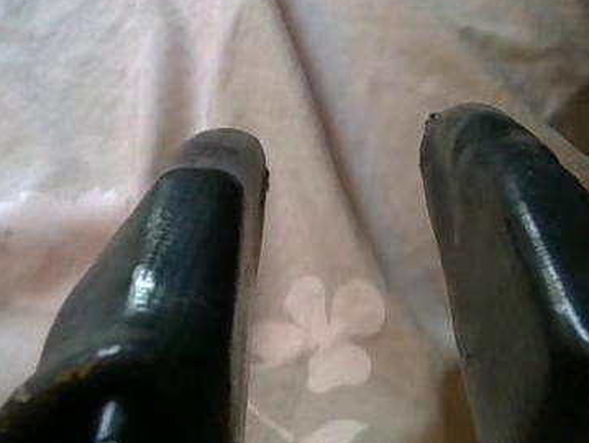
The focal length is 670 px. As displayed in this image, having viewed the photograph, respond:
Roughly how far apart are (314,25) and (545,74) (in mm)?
97

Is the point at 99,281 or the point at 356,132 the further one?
the point at 356,132

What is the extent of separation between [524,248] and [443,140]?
30mm

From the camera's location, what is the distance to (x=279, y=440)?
0.181m

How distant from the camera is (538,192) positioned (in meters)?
0.067

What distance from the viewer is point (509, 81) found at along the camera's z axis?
0.246 meters

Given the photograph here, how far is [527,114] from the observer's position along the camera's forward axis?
238mm

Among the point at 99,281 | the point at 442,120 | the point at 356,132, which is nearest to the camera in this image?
the point at 99,281

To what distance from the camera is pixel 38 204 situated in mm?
241

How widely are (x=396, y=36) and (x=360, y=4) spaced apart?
26 mm

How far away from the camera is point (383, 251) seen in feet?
0.695

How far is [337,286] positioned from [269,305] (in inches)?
0.85

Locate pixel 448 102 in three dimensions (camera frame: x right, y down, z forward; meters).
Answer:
(0.058, -0.045, 0.244)

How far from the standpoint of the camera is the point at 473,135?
3.18 inches

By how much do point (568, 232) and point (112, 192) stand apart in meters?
0.201

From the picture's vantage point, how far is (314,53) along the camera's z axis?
0.269 m

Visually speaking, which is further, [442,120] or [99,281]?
[442,120]

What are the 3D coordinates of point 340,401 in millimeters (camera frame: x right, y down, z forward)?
(13, 50, 185)

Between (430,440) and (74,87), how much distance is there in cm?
20.3

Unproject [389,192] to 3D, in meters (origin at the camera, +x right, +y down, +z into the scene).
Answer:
(0.033, -0.010, 0.225)

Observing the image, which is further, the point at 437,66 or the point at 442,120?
the point at 437,66

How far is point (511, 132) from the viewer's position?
79mm

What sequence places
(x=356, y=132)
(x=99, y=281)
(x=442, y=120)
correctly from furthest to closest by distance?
(x=356, y=132) > (x=442, y=120) > (x=99, y=281)
